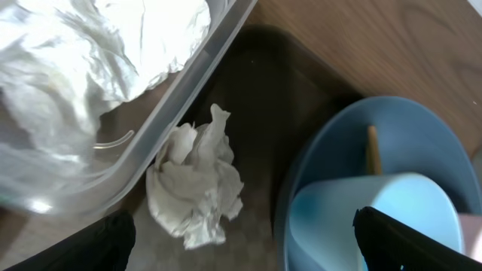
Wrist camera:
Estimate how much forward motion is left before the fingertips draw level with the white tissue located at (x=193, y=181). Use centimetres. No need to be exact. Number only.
4
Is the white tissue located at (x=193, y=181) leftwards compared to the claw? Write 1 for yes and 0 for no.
1
